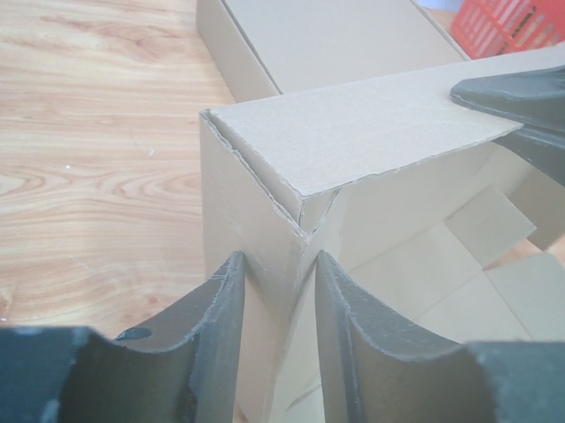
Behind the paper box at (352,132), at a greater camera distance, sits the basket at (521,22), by 34 cm.
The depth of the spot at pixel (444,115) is 15 cm.
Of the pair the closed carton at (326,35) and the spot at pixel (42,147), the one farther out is the closed carton at (326,35).
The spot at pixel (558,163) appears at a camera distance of 14 cm.
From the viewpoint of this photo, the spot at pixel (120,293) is 26 cm away.
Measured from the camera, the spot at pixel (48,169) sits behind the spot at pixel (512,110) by 15 cm.
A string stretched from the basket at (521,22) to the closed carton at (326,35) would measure 28 cm.
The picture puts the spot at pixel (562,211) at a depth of 33 cm.
